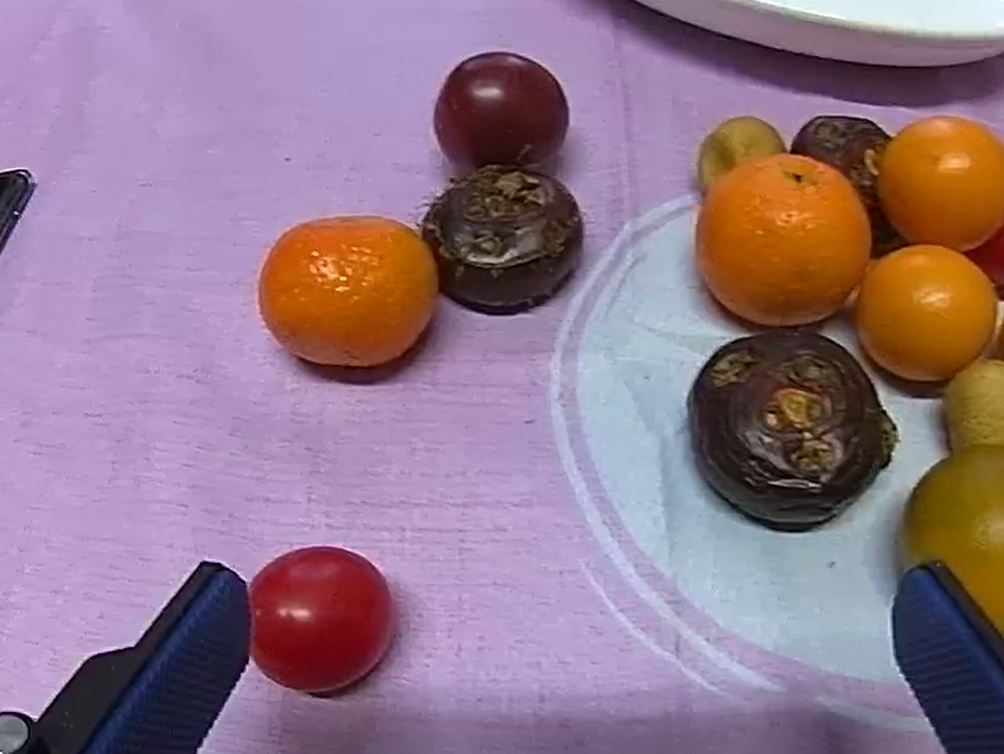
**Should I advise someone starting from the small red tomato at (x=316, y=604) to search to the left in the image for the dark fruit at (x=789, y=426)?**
No

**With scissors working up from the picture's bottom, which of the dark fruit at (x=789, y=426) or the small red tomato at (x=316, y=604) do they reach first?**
The small red tomato

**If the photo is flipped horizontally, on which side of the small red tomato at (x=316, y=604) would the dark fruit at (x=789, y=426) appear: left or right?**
Left

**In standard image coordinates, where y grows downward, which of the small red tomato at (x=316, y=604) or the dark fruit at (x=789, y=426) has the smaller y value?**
The dark fruit

